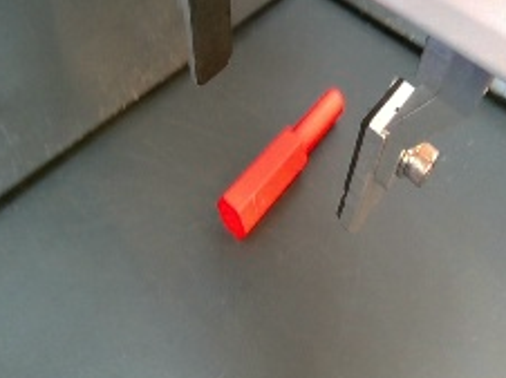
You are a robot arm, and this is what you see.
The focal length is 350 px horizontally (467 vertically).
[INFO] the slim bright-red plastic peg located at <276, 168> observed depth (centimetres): 19
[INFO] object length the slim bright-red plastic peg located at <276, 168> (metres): 0.10
